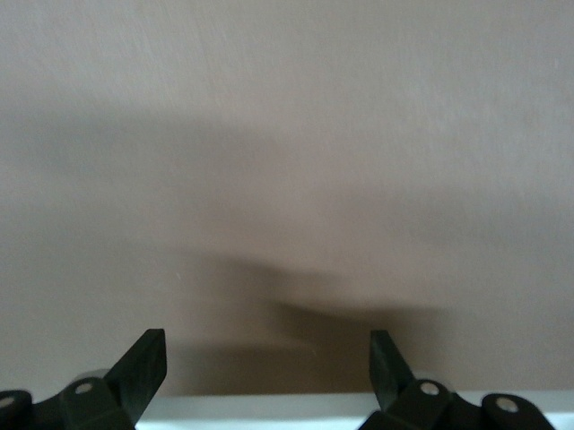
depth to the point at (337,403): 6.6 inches
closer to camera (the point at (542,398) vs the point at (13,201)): The point at (542,398)
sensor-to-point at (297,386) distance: 8.9 inches
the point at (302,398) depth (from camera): 6.8 inches
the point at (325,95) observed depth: 7.0 inches
